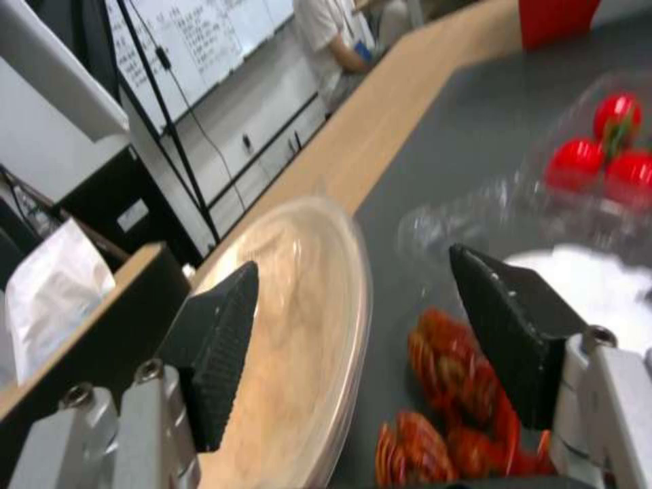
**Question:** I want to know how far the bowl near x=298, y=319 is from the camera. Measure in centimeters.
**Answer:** 24.7 cm

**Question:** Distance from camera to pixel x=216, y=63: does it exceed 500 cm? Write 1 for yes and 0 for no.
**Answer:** 0

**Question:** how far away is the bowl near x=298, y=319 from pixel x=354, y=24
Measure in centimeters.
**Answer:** 178.0 cm

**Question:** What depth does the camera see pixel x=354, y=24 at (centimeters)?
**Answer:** 174.9 cm

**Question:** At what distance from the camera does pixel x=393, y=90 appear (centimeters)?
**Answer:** 55.8 cm

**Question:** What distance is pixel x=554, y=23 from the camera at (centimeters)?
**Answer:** 38.2 cm

